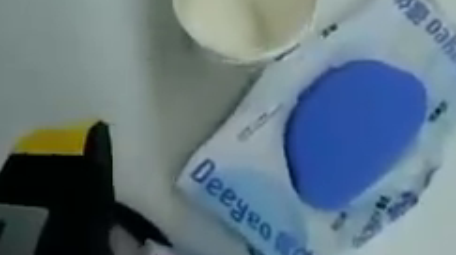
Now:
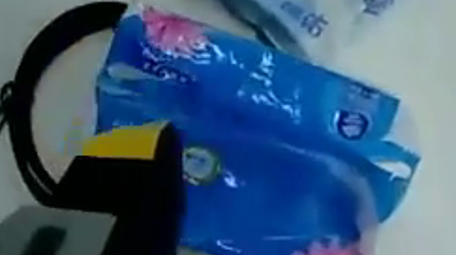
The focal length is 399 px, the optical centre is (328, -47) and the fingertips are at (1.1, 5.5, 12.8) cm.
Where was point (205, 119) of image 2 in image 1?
out of view
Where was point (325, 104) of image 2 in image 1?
out of view
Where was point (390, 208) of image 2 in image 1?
out of view
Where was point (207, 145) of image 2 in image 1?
out of view
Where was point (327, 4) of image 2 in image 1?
[318, 237]
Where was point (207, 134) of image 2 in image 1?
out of view
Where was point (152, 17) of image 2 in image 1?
out of view
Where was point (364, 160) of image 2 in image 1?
out of view
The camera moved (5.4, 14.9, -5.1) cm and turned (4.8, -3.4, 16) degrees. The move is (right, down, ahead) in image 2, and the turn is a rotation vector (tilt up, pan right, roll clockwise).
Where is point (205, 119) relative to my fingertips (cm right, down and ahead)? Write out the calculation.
Same point in image 1: out of view, so can't triangulate
Depth ~ 13.3 cm
Right of the camera ~ -4.6 cm
Down from the camera ~ 6.1 cm
Offset = (right, down, depth) - fingertips = (-4.6, 6.1, 13.3) - (1.1, 5.5, 12.8) = (-5.7, 0.6, 0.5) cm
Between the fingers? no
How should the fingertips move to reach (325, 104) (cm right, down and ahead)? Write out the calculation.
Same point in image 1: out of view, so can't triangulate
Depth ~ 17.2 cm
Right of the camera ~ -0.2 cm
Down from the camera ~ 6.9 cm
Offset = (right, down, depth) - fingertips = (-0.2, 6.9, 17.2) - (1.1, 5.5, 12.8) = (-1.3, 1.4, 4.4) cm
Between the fingers? no
